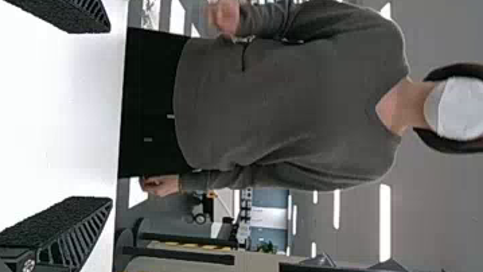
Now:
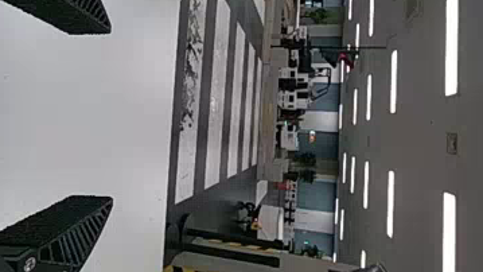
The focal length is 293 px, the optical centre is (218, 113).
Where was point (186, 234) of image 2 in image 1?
[141, 239]
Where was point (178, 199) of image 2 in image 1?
[132, 204]
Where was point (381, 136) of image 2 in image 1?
hidden
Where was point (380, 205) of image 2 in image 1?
[327, 200]
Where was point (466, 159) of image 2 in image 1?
[398, 153]
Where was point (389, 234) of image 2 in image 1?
[336, 226]
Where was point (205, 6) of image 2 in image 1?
[158, 6]
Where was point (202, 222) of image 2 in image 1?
[158, 225]
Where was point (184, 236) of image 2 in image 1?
[139, 240]
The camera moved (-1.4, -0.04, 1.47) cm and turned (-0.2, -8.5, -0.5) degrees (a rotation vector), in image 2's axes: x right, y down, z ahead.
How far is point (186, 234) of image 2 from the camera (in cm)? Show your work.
In image 1: (141, 239)
Lens distortion: small
Corrected for the turn = (141, 239) rotated by (0.2, 8.5, 0.5) degrees = (185, 234)
Parallax in x = 185 - 186 = -1 px, too small to triangulate
Depth by eye: about 263.7 cm
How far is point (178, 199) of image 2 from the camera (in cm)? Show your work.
In image 1: (132, 204)
Lens distortion: small
Corrected for the turn = (132, 204) rotated by (0.2, 8.5, 0.5) degrees = (177, 199)
Parallax in x = 177 - 178 = -1 px, too small to triangulate
Depth by eye: about 253.4 cm
